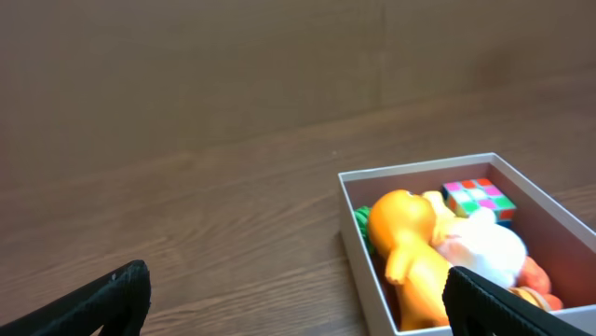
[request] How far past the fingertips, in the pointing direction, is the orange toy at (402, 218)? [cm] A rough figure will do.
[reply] About 17 centimetres.
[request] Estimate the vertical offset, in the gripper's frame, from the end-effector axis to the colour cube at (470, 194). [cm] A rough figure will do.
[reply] Down 11 centimetres.
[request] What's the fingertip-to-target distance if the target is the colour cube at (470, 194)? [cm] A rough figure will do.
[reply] About 33 centimetres.
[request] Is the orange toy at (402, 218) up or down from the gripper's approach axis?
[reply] Down.
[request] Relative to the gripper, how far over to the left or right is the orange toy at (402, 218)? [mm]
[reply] Right 100 millimetres.
